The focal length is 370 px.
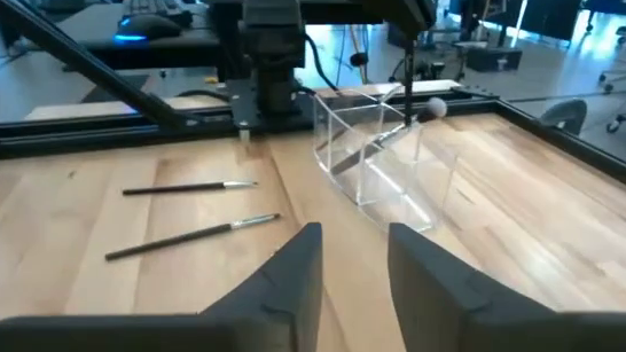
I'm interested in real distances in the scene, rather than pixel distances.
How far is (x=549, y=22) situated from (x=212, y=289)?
5277mm

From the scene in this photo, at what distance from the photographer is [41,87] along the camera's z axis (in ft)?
9.705

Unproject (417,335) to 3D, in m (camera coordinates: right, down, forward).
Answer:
(0.023, 0.035, 0.081)

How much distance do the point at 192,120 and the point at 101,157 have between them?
11.7 cm

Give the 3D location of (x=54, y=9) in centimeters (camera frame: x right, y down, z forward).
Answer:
(-248.6, -160.2, 360.1)

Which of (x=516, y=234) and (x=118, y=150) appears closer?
(x=516, y=234)

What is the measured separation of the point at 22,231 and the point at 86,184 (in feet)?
0.263

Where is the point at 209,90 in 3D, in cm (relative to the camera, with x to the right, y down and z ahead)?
(-17.8, -14.8, 64.3)

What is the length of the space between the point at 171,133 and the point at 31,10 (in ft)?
0.621

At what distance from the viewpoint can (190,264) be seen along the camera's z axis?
30.3cm

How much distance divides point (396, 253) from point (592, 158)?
494 millimetres

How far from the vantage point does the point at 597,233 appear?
343 millimetres

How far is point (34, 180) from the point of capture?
1.328ft

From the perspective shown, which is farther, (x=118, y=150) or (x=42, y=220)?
(x=118, y=150)

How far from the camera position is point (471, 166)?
45.1 cm

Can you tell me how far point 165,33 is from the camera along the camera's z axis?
0.756 m

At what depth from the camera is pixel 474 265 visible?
306 millimetres

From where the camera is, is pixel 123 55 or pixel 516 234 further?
pixel 123 55

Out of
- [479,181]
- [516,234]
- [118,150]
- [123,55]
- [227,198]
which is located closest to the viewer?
[516,234]

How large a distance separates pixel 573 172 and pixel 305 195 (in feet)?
1.092

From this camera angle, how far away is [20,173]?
1.371 feet

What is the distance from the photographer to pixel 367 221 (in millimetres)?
354

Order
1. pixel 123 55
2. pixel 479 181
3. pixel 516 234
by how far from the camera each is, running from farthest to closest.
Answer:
pixel 123 55 > pixel 479 181 > pixel 516 234
